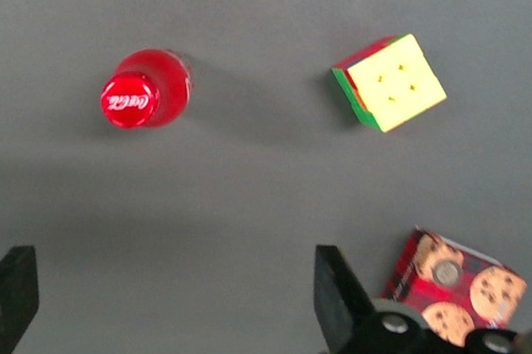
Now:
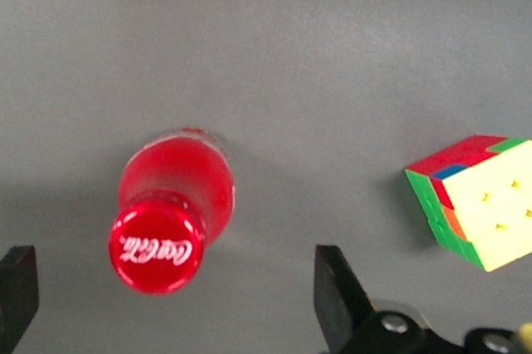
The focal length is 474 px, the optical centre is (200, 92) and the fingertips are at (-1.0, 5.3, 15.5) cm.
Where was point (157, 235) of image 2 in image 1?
[128, 93]
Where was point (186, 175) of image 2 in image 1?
[149, 66]
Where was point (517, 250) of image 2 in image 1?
[405, 115]
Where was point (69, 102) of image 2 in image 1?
[69, 41]
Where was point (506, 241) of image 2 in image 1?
[397, 109]
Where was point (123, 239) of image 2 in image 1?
[108, 97]
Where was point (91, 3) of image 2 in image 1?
out of view
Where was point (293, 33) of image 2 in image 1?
out of view
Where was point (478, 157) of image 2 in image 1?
[373, 50]
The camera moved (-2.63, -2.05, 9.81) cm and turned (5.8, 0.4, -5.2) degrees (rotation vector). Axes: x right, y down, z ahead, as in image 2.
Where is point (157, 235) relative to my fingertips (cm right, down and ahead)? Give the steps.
Same point in image 1: (128, 93)
Lens distortion: small
Without the rotation = (128, 93) rotated by (-5.8, -0.4, 5.2) degrees = (122, 134)
Shift in y = 134 - 235 = -101 px
Pixels from centre = 134 - 92 = 42 px
Depth = (focal length · move down - pixels from centre · move ahead) / shift = (474 · (-2.05) - 42 · 9.81) / (-101) = (-971.7 - 412.02) / (-101) = -1383.72 / (-101) = 13.7 cm
Right of the camera = (x - centre x) · depth / focal length = (157 - 200) · 13.7 / 474 = -1.2 cm
Down from the camera = (y - centre y) · depth / focal length = (235 - 92) · 13.7 / 474 = 4.1 cm
From the fingertips = (right, down, depth) - fingertips = (-1.2, 4.1, 13.7) - (-1.0, 5.3, 15.5) = (-0.2, -1.2, -1.8) cm
Is that point where the fingertips would close? maybe
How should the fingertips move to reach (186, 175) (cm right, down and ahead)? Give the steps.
Same point in image 1: (149, 66)
Lens distortion: small
Without the rotation = (149, 66) rotated by (-5.8, -0.4, 5.2) degrees = (146, 109)
Shift in y = 109 - 175 = -66 px
Pixels from centre = 109 - 92 = 17 px
Depth = (focal length · move down - pixels from centre · move ahead) / shift = (474 · (-2.05) - 17 · 9.81) / (-66) = (-971.7 - 166.77) / (-66) = -1138.47 / (-66) = 17.2 cm
Right of the camera = (x - centre x) · depth / focal length = (186 - 200) · 17.2 / 474 = -0.5 cm
Down from the camera = (y - centre y) · depth / focal length = (175 - 92) · 17.2 / 474 = 3.0 cm
From the fingertips = (right, down, depth) - fingertips = (-0.5, 3.0, 17.2) - (-1.0, 5.3, 15.5) = (0.5, -2.3, 1.7) cm
Is that point where the fingertips would close? no
